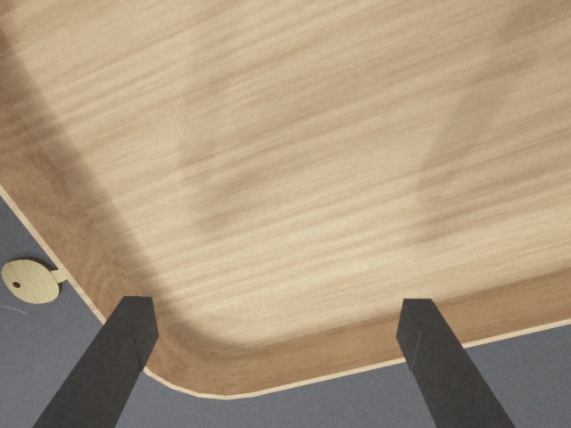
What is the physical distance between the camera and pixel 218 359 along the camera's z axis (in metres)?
0.176

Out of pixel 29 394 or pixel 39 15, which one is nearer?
pixel 39 15

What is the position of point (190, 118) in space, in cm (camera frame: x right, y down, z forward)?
(-3.7, -3.8, 12.9)

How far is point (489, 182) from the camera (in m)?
0.137

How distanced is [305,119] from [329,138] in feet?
0.040

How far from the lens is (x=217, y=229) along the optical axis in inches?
5.92

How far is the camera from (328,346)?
164 millimetres

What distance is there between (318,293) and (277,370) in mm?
42

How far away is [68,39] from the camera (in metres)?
0.119

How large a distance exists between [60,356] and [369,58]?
0.226 metres

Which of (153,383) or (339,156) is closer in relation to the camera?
(339,156)

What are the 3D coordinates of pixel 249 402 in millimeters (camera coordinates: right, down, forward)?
(-23, 117, 206)

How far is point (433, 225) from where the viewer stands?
0.146 m

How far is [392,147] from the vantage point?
13.2 cm

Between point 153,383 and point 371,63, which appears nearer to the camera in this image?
point 371,63

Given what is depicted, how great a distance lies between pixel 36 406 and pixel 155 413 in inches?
3.05

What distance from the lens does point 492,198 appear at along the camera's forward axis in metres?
0.140
